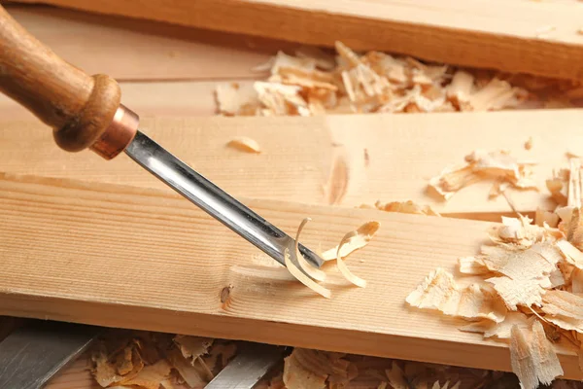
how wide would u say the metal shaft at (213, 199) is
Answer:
1.2 cm wide.
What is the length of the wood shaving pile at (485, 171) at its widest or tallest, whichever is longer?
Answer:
5.7 cm end to end.
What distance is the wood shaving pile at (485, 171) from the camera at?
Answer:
About 54.7 cm.
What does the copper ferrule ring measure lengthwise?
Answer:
close to 2.3 cm
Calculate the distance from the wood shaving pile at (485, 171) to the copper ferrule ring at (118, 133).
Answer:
I'd say 22.1 cm.
